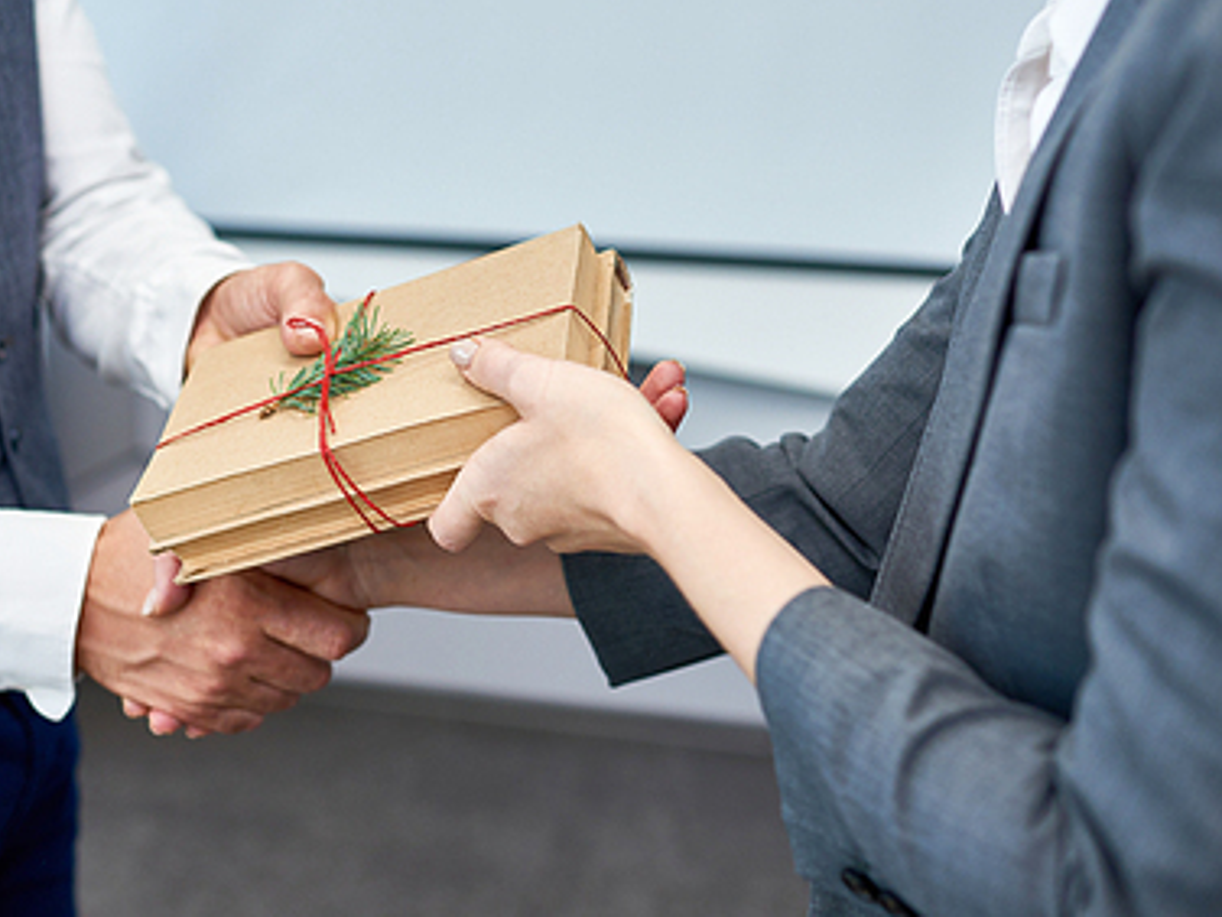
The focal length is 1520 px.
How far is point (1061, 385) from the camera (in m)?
0.42
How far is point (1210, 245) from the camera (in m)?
0.37
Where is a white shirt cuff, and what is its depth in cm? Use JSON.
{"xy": [21, 603], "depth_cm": 64.9}
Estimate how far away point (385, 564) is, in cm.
72.8
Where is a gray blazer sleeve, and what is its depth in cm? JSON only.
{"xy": [791, 492], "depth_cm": 64.4}
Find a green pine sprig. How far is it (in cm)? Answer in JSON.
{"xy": [342, 356], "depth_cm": 60.3}
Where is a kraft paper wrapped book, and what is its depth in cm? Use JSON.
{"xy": [381, 424], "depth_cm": 55.3}
